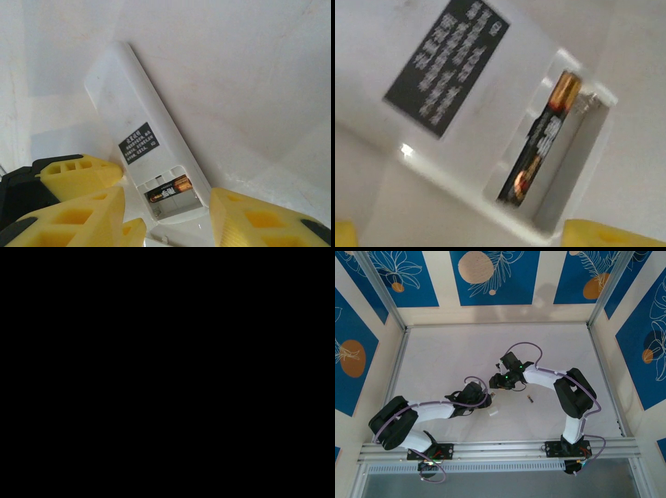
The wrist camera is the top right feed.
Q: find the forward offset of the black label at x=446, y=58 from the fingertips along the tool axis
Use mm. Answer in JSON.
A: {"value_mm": 16}
